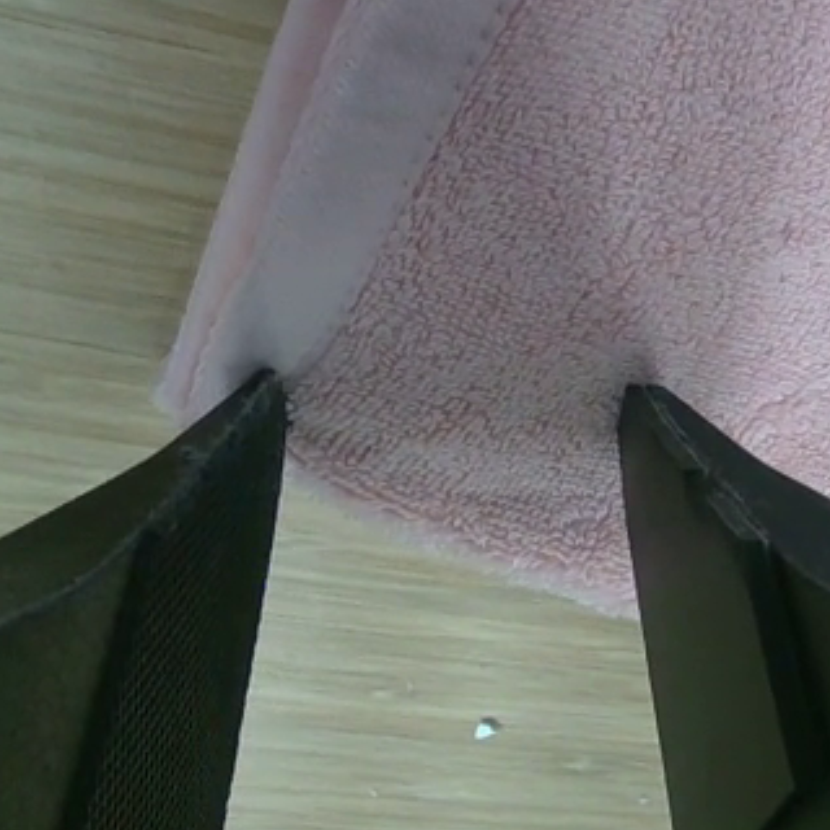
Prompt: Does the pink towel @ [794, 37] lie on the left-hand or right-hand side of the gripper?
Response: right

Prompt: Is the pink towel still farther away than 0.01m along the line the tool tip is pointing? (yes/no)
Response: yes

